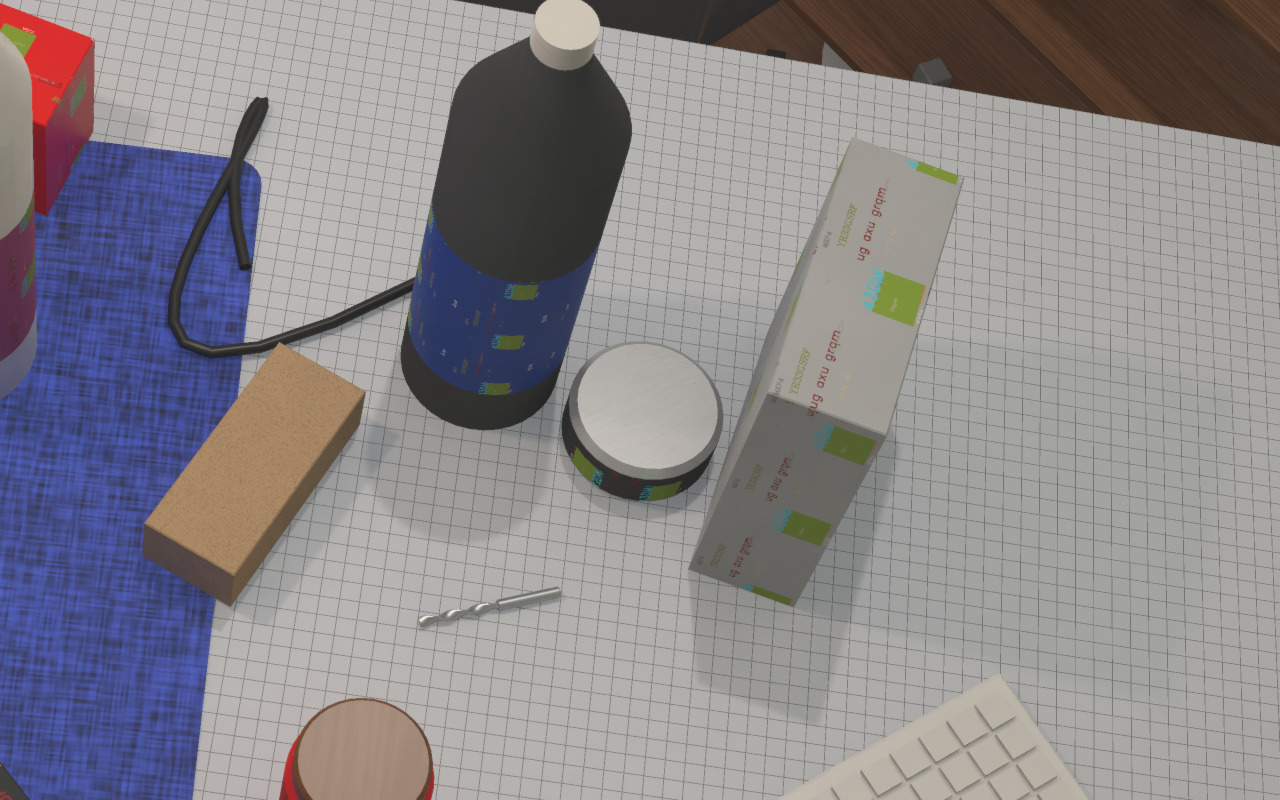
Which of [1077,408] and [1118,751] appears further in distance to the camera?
[1077,408]

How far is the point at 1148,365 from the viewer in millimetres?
1596

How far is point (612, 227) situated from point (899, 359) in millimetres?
294

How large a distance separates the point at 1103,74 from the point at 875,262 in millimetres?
930

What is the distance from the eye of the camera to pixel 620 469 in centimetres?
146.3

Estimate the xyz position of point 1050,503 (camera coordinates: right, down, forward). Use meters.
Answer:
(0.230, 0.058, 1.539)

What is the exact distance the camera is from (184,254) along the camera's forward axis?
4.942 feet

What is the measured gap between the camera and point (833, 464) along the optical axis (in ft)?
4.410

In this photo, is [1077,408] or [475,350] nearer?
[475,350]

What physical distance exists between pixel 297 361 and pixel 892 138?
40.7cm

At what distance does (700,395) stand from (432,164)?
21.8 cm

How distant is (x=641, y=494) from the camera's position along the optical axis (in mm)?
1480

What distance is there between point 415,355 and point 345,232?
0.109 metres

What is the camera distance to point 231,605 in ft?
4.647

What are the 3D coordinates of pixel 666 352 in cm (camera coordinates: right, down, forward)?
(1.4, -2.6, 150.0)

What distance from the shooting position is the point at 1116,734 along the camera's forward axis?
58.09 inches

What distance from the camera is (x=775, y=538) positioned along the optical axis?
142.1 centimetres

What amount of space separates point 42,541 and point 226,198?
234mm

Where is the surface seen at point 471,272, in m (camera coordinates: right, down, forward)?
(-0.084, -0.063, 1.366)

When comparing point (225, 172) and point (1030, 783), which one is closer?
point (1030, 783)

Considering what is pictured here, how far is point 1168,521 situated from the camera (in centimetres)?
154.7
